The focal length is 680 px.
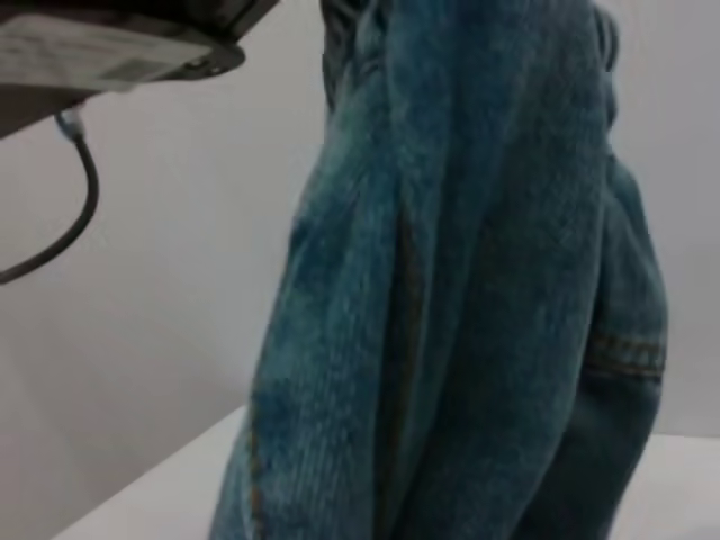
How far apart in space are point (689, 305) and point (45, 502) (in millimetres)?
1065

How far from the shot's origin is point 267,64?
47.6 centimetres

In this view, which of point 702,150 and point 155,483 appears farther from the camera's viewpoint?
point 155,483

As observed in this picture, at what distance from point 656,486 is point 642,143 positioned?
185 mm

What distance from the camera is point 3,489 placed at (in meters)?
1.08

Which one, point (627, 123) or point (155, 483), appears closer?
point (627, 123)

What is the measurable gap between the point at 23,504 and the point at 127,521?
60.3cm

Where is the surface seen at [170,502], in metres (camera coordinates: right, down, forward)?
(-0.174, 0.204, 0.609)

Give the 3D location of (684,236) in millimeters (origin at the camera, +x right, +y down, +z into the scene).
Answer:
(156, -17, 337)

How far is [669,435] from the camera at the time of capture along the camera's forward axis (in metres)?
0.40

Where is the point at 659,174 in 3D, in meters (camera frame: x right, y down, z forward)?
(0.141, -0.047, 0.330)

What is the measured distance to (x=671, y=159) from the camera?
0.32 m

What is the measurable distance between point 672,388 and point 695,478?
0.05 m

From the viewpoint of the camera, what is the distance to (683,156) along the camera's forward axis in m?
0.32

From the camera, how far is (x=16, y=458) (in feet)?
3.55

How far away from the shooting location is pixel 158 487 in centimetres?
65.0

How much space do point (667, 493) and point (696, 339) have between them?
83mm

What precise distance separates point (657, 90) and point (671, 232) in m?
0.07

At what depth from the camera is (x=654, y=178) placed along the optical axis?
0.33 m

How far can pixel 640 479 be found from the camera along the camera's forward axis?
1.257 feet
